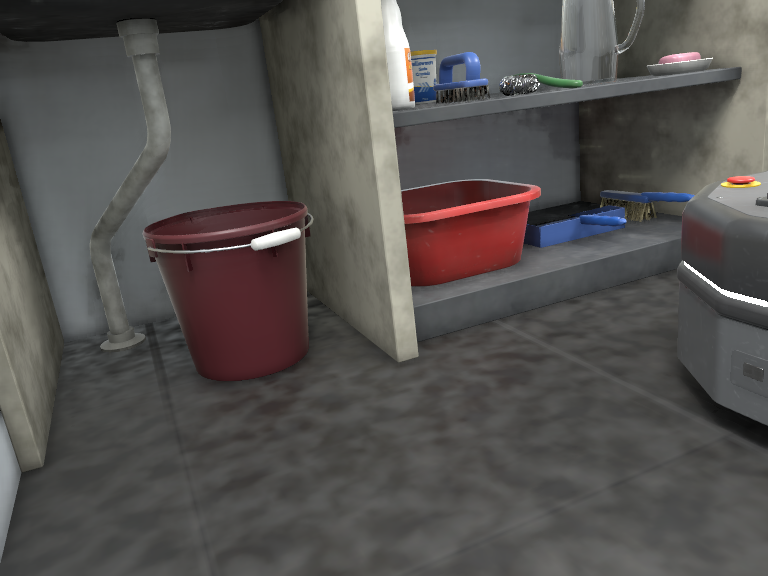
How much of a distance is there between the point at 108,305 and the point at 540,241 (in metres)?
0.926

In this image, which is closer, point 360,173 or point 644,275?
point 360,173

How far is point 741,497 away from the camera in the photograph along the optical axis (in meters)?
0.638

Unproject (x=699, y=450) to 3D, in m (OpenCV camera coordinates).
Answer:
(0.366, 0.189, 0.722)

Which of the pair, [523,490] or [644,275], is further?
[644,275]

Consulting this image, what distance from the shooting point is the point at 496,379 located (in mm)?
953

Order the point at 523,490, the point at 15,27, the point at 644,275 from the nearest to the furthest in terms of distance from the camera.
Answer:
the point at 523,490 → the point at 15,27 → the point at 644,275

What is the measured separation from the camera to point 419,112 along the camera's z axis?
3.370 feet

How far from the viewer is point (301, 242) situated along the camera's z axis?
1.065 metres

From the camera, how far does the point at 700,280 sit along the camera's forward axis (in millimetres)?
771

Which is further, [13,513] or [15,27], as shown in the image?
[15,27]

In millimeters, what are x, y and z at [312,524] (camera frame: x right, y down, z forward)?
(-78, 257, 675)

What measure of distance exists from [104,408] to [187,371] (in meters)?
0.155

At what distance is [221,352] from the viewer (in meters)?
1.035

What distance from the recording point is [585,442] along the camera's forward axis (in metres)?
0.764

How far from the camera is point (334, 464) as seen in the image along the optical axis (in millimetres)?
781

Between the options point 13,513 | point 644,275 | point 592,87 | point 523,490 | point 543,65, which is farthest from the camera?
point 543,65

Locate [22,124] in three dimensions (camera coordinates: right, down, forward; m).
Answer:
(-0.718, -0.325, 1.236)

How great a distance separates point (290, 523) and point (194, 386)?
0.445 meters

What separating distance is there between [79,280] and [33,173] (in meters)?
0.237

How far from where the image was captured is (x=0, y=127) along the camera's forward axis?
1.191m

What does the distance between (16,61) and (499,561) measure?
1245mm

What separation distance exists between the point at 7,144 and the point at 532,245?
3.646ft
